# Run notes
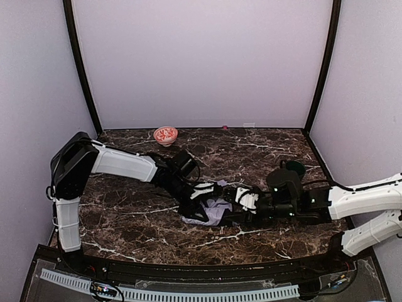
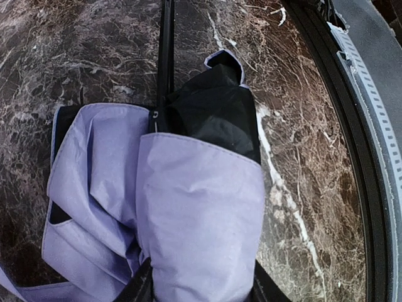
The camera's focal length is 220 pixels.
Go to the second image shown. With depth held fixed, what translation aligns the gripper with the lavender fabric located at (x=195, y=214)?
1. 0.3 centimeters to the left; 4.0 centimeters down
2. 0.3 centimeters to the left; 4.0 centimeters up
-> 2
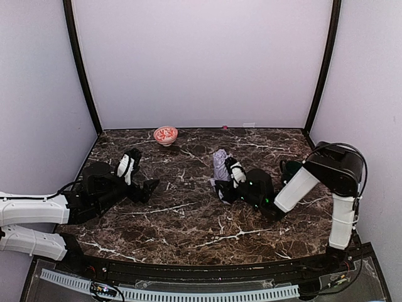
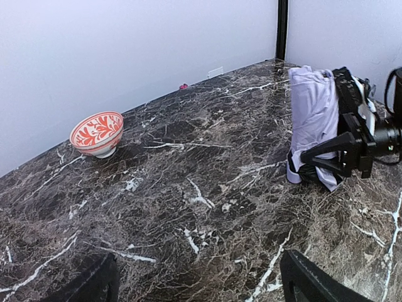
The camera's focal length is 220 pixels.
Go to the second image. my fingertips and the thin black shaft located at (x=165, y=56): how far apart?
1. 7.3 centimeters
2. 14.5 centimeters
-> 2
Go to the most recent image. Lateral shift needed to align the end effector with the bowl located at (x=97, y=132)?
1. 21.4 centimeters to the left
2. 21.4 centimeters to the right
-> 1
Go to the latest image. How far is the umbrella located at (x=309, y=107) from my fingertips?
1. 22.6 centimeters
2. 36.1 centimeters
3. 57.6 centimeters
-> 1
